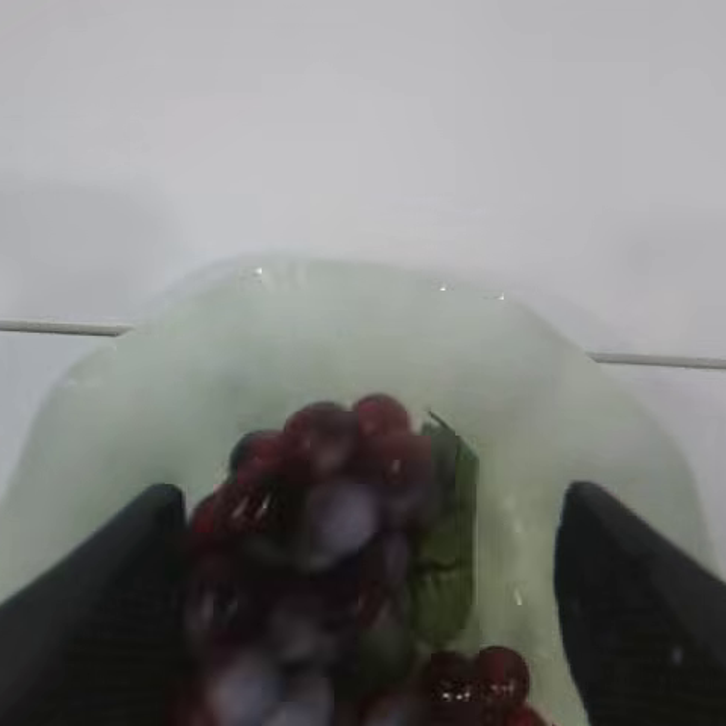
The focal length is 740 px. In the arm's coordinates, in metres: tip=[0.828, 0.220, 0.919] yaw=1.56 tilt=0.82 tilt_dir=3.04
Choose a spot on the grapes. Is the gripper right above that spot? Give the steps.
Grapes: pixel (328, 513)
Spot straight below the gripper: (336, 595)
Gap right in the image: about -0.004 m
Gap up in the image: about 0.016 m
Image right, in the arm's axes = (cos(yaw), sin(yaw)) = (cos(1.56), sin(1.56)) = (0.011, 1.000)
Image up, in the arm's axes = (-sin(yaw), cos(yaw)) = (-1.000, 0.011)
Move = gap right * image right + gap up * image up = -0.004 * (0.011, 1.000) + 0.016 * (-1.000, 0.011) = (-0.016, -0.004) m
Target = tip + move = (0.828, 0.220) + (-0.016, -0.004) = (0.812, 0.216) m
Distance to move = sqrt((-0.016)^2 + (-0.004)^2) = 0.016 m
Lined up (within 0.02 m)? 0.016 < 0.02, so yes
